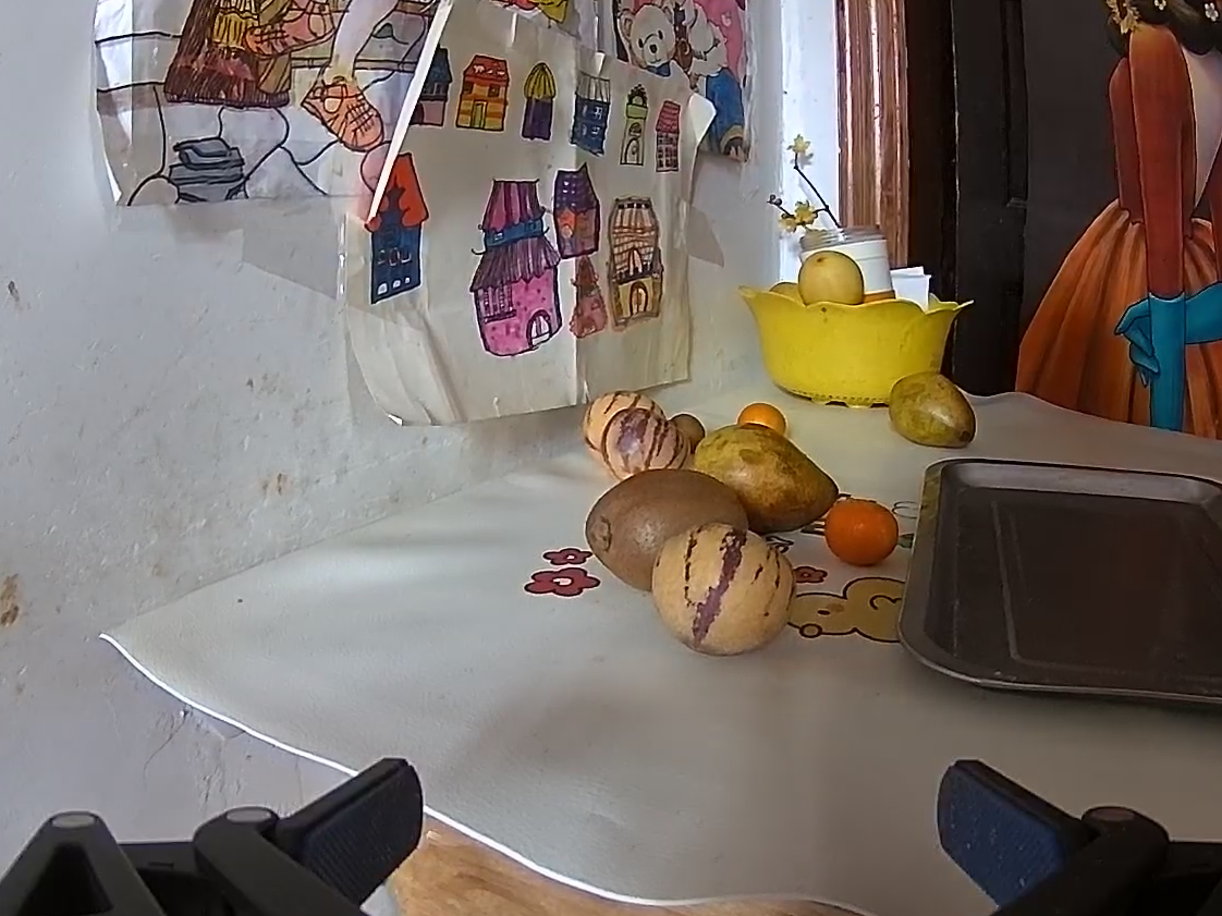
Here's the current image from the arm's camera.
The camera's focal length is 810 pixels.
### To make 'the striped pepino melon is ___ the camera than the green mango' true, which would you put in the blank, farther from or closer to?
Closer to.

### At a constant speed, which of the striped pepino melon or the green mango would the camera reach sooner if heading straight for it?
The striped pepino melon.

